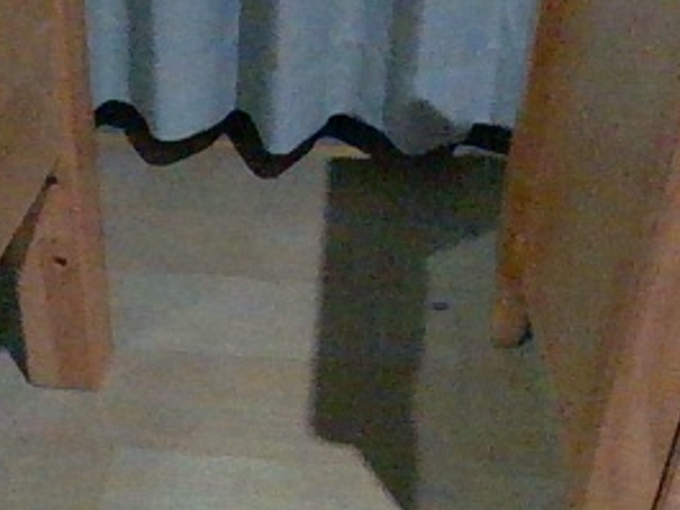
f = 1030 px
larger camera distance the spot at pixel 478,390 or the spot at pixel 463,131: The spot at pixel 463,131
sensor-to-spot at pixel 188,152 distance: 1204 millimeters
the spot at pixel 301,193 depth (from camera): 1133 millimeters
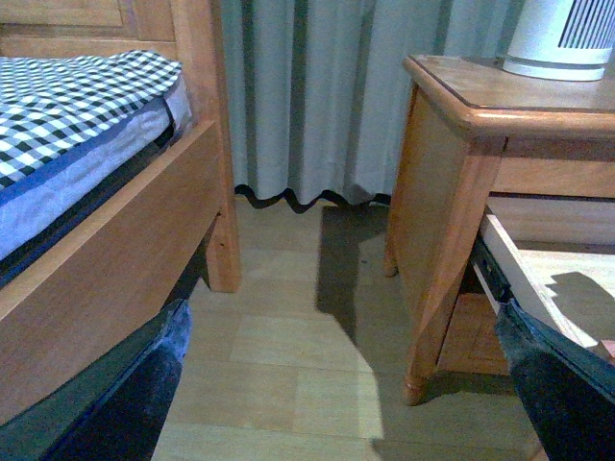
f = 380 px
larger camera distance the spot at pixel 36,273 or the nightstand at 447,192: The nightstand at 447,192
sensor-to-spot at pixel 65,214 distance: 335 millimeters
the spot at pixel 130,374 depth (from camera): 73 millimeters
